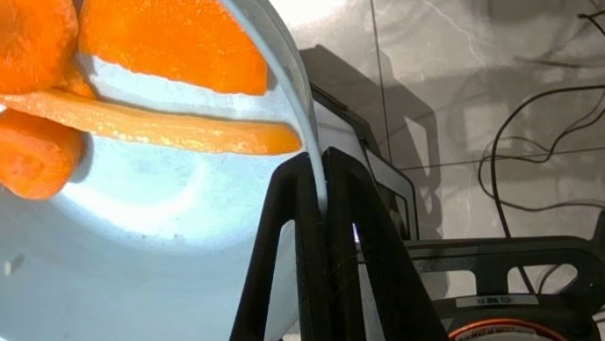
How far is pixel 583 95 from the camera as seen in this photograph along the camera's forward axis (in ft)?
3.41

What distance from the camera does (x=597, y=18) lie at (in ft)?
3.25

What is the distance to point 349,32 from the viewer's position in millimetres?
1055

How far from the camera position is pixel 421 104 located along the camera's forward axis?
108.0cm

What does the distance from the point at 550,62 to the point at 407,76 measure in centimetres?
24.8

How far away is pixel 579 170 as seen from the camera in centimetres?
109.0

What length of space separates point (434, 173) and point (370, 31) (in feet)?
0.99

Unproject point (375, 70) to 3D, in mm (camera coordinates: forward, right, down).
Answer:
(1070, 131, -186)

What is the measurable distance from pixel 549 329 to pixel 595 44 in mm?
845

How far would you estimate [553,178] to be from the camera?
3.614 feet

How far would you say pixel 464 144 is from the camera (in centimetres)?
109.8

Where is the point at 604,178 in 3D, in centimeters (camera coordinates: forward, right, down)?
(108.9, 56.4, 1.6)

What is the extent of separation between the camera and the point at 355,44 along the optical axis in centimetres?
105.9

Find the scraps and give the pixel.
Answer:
(162,21)

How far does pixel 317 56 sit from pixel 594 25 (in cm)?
47.7
